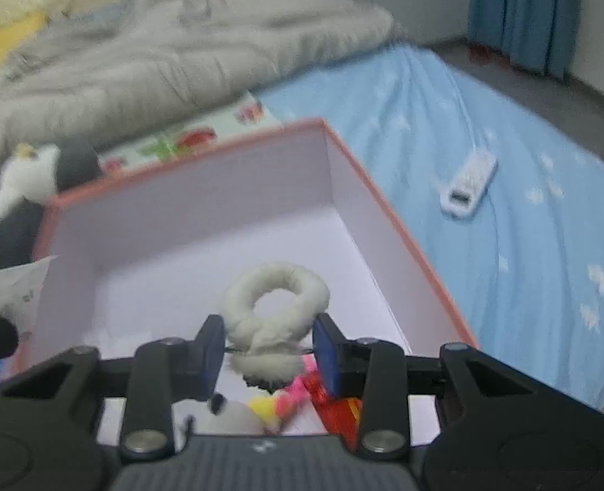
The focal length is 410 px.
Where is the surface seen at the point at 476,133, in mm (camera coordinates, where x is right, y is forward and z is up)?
(272, 571, 169)

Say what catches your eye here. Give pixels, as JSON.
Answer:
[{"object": "white fluffy ring toy", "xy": [276, 310]}]

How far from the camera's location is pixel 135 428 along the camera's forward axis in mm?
59

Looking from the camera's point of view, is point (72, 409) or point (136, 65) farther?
point (136, 65)

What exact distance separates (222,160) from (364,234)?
16.4 cm

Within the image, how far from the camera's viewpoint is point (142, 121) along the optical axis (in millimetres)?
644

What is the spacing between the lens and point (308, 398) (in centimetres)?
32.2

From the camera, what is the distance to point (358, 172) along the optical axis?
1.158ft

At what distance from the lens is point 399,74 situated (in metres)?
0.718

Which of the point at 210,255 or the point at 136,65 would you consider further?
the point at 136,65

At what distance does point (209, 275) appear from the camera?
1.435 feet

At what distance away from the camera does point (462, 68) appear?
6.313 feet

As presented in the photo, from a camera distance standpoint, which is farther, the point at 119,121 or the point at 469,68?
the point at 469,68

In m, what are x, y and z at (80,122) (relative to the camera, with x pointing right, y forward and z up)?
(-0.376, 0.599, 0.209)

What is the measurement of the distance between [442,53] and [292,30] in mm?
1652

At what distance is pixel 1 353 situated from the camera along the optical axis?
14.1cm

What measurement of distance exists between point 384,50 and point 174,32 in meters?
0.473

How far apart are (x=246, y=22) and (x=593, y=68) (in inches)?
73.90
